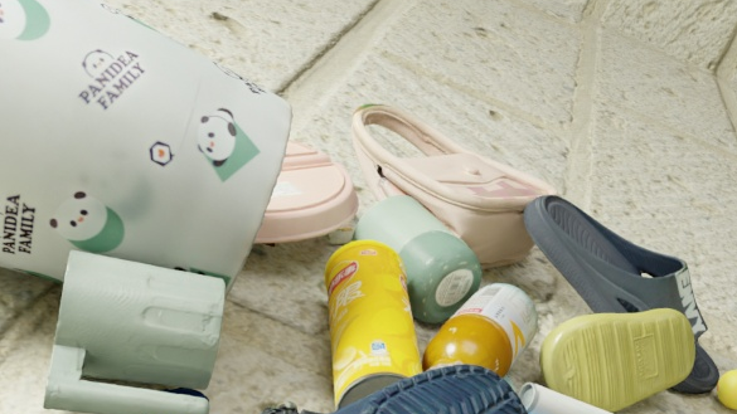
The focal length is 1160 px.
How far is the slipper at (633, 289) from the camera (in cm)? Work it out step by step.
Edges: (532, 199), (717, 380)
Physical size parallel to the image plane ≈ 26.1 cm
Size in pixels = √((717 - 532)² + (380 - 199)²) = 259 px
Depth = focal length · physical size / size in pixels = 1160 · 26.1 / 259 = 116.9 cm
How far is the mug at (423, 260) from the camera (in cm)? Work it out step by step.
Edges: (374, 202), (455, 312)
Physical size parallel to the image plane ≈ 12.8 cm
Size in pixels = √((455 - 374)² + (312 - 202)²) = 137 px
Depth = focal length · physical size / size in pixels = 1160 · 12.8 / 137 = 108.4 cm
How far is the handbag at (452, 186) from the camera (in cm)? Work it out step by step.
Edges: (353, 148), (529, 235)
Physical size parallel to the image plane ≈ 21.0 cm
Size in pixels = √((529 - 353)² + (235 - 148)²) = 196 px
Depth = focal length · physical size / size in pixels = 1160 · 21.0 / 196 = 124.3 cm
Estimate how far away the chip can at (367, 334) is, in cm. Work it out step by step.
Edges: (353, 240), (365, 397)
Physical size parallel to the image plane ≈ 12.5 cm
Size in pixels = √((365 - 353)² + (397 - 240)²) = 157 px
Depth = focal length · physical size / size in pixels = 1160 · 12.5 / 157 = 92.4 cm
